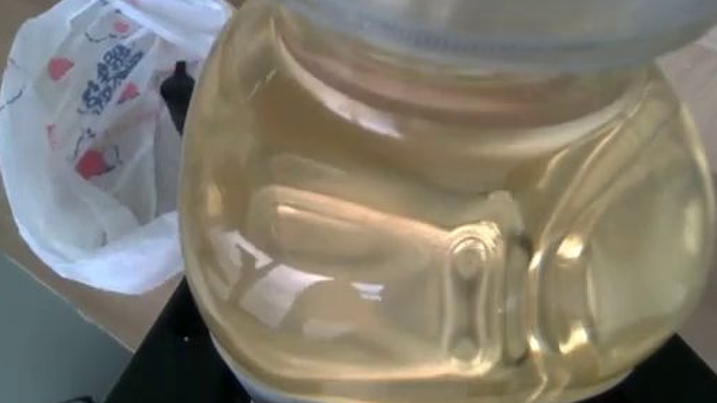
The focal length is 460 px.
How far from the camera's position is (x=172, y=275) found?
435 millimetres

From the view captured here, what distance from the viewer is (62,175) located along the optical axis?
43.3cm

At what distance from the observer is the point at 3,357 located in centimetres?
105.9

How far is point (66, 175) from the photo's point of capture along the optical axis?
1.436ft

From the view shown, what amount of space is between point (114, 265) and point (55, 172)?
0.419ft

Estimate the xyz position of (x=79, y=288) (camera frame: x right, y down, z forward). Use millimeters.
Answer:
(-276, 86, 442)

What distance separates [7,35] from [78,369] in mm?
789

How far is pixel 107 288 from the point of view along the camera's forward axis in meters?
0.400

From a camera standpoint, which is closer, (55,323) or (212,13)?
(212,13)

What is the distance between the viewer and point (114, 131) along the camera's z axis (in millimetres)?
513

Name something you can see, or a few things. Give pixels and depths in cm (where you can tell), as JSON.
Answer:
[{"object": "shopping bag", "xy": [79, 148], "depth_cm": 49.1}, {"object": "bottle", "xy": [443, 247]}]

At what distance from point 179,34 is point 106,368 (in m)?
0.902

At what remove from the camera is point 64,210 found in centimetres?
40.4

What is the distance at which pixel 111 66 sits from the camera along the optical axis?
1.629 ft

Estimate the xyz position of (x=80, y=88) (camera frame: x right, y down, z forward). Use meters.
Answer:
(-0.294, -0.120, 0.479)

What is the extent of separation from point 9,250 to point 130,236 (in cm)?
18.7

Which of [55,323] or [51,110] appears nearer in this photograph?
[51,110]
